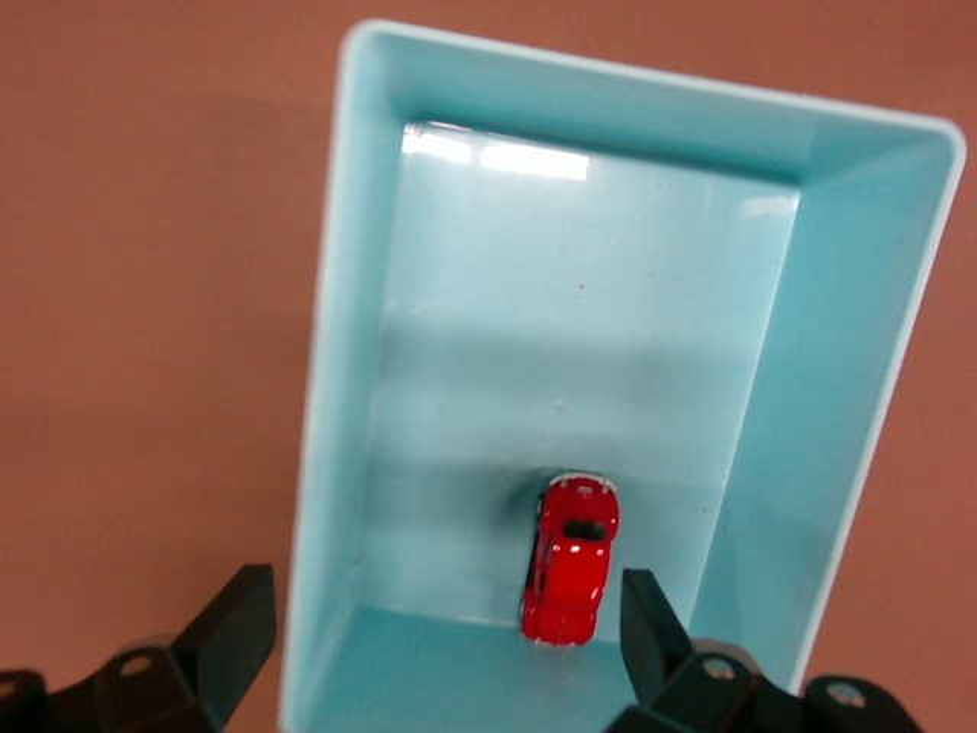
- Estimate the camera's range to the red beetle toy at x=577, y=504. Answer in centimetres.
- That's 33.1 cm.
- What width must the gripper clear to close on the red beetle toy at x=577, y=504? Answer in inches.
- roughly 1.7 in
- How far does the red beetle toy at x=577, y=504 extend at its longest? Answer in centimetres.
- Approximately 10.1 cm.
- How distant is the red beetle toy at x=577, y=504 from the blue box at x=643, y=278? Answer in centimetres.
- It's about 13.3 cm.
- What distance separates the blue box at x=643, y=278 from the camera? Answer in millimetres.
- It's 335 mm away.
